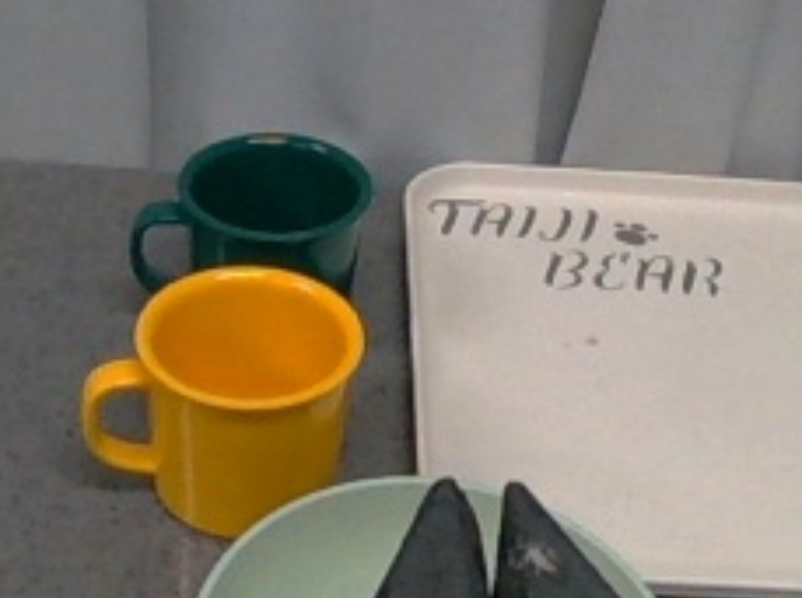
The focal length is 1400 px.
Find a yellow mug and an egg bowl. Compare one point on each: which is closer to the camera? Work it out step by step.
Yellow mug: pixel (250, 351), depth ≈ 50.5 cm
Egg bowl: pixel (320, 554), depth ≈ 42.8 cm
Depths: 42.8 < 50.5
Answer: egg bowl
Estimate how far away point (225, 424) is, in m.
0.453
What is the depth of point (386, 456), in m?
0.532
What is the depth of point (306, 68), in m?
0.674
